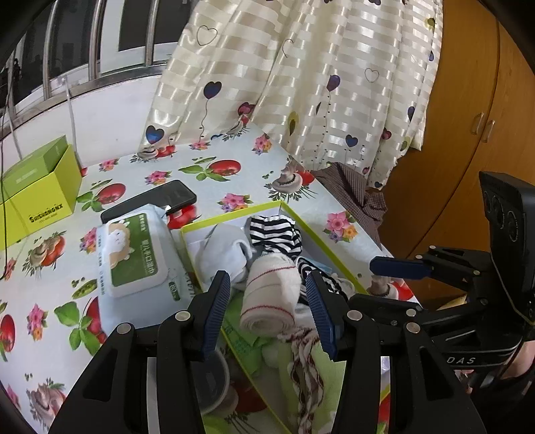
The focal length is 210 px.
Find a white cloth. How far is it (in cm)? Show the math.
Position in the image: (274, 280)
Edge pixels: (245, 290), (298, 298)
Size in pixels = √((298 − 245)² + (298 − 290)²) = 54 px
Real size ≈ 4.4 cm
Distance from the camera = focal length × real size / size in pixels = 210 × 4.4 / 54 = 17.1 cm
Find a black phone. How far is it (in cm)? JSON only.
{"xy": [173, 195], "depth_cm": 31.7}
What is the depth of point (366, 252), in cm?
27.9
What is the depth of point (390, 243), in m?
0.920
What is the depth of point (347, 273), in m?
0.225
